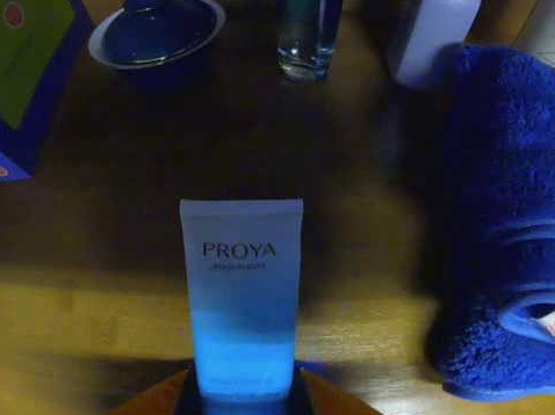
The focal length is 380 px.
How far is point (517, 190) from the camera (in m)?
0.10
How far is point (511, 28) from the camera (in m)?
0.20
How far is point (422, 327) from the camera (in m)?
0.15
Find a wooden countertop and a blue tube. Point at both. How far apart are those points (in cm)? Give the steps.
Wooden countertop: at (42, 307), depth: about 16.2 cm
Blue tube: at (242, 319), depth: about 10.5 cm
Difference across the image: about 9.9 cm
Depth difference = 16.2 - 10.5 = 5.7 cm
Total distance = sqrt(difference across the image^2 + depth difference^2) = sqrt(9.9^2 + 5.7^2) = 11.4 cm
